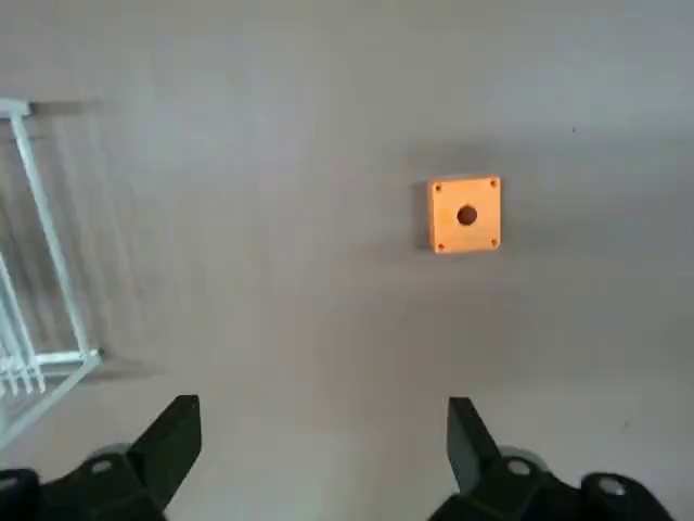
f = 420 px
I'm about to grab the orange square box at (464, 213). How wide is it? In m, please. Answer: 0.076
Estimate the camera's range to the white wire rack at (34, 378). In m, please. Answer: 0.518
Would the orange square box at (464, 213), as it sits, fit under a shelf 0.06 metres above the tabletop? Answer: Yep.
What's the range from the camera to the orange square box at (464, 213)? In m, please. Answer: 0.461
